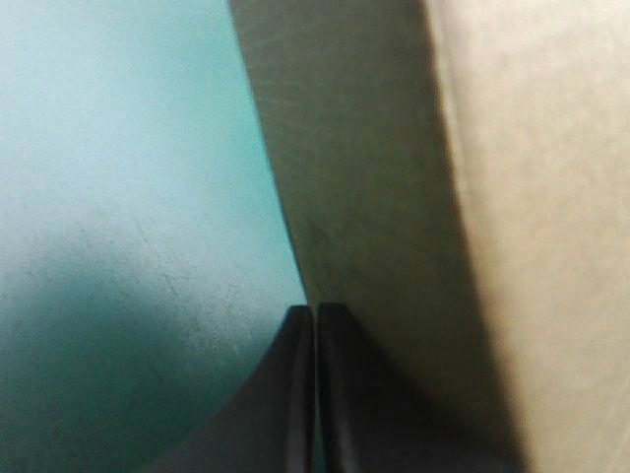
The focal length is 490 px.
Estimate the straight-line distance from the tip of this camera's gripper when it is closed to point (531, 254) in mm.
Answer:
74

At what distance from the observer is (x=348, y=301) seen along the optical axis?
108mm

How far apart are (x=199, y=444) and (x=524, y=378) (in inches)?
1.64

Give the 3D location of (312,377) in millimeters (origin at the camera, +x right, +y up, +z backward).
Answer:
(0, -33, -97)

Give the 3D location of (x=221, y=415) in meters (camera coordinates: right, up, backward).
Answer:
(-0.013, -0.030, -0.072)

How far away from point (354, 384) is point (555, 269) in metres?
0.039

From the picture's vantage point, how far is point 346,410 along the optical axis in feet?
0.239

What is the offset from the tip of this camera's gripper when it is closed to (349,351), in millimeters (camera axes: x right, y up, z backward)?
(6, 5, 29)

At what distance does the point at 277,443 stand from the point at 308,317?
45mm

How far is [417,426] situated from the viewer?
2.69 inches

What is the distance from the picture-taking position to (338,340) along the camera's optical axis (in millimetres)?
96

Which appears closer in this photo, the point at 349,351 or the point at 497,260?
the point at 497,260

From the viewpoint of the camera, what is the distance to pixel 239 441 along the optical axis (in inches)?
2.55

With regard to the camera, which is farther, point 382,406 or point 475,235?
point 382,406

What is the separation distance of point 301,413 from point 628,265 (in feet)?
0.160

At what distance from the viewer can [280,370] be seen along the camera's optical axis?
86 millimetres

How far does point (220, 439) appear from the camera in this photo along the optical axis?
0.065m

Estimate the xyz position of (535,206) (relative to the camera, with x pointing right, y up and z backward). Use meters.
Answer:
(0.025, 0.001, -0.054)

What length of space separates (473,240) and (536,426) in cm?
2.7

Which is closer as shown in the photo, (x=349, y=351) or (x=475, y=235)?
(x=475, y=235)

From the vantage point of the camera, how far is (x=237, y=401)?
7.6 centimetres

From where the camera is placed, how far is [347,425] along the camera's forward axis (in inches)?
2.70
